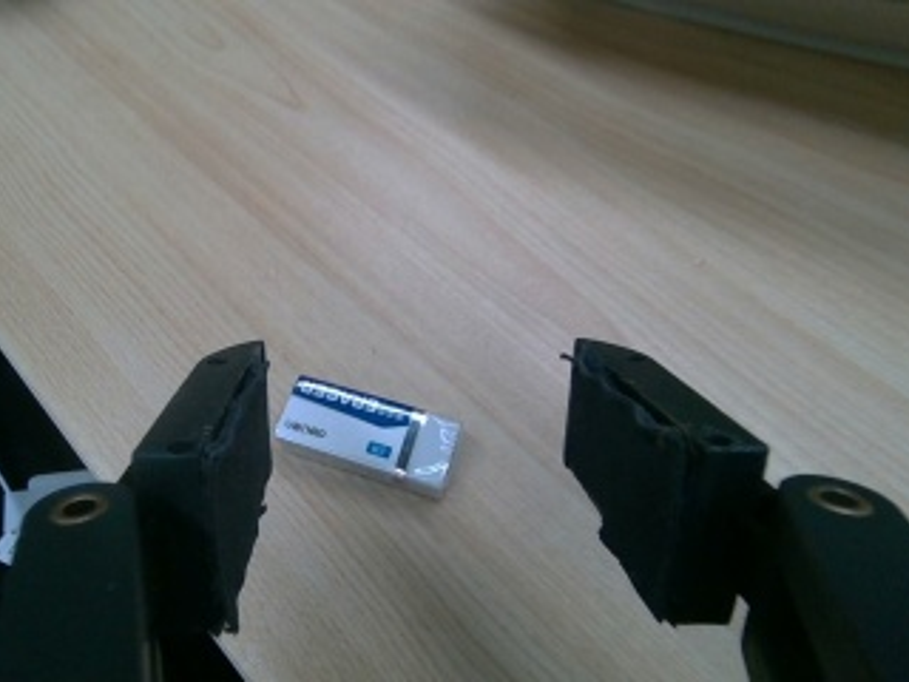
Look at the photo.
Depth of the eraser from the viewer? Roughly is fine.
15 centimeters
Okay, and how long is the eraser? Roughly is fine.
4 centimeters
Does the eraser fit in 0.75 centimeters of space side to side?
no
